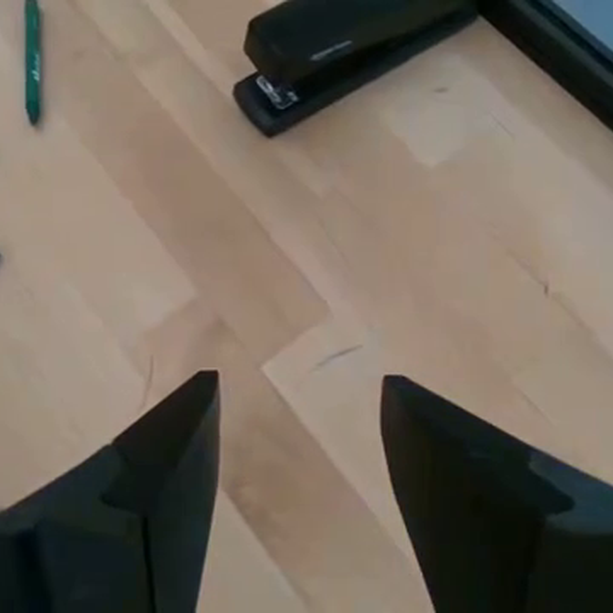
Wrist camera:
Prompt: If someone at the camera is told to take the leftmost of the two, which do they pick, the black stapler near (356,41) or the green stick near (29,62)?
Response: the green stick

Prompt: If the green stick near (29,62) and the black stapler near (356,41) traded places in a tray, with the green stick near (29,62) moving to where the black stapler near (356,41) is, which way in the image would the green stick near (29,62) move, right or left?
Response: right

